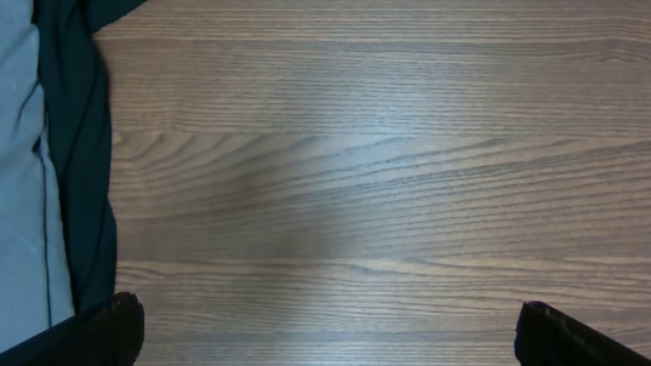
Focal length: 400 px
### what is distance of the point at 434,268 to the camera
(a) 18.9 centimetres
(b) 80.3 centimetres
(c) 38.9 centimetres
(d) 9.2 centimetres
c

### Range to the point at 435,131?
(a) 38.5 centimetres
(b) 82.8 centimetres
(c) 121.4 centimetres
(d) 56.5 centimetres
a

### How far is the point at 552,59 from where the picture was taken?
(a) 38.7 centimetres
(b) 74.2 centimetres
a

### From the camera, how far is the point at 599,280?
(a) 39.5 centimetres
(b) 66.5 centimetres
(c) 23.4 centimetres
a

### Depth to the point at 472,159, please.
(a) 38.7 centimetres
(b) 62.2 centimetres
a

### Say the depth of the point at 192,307.
(a) 10.2 centimetres
(b) 15.9 centimetres
(c) 38.3 centimetres
(d) 24.6 centimetres
c

### Is the point at 541,52 in excess of 27 centimetres from the lens?
(a) No
(b) Yes
b

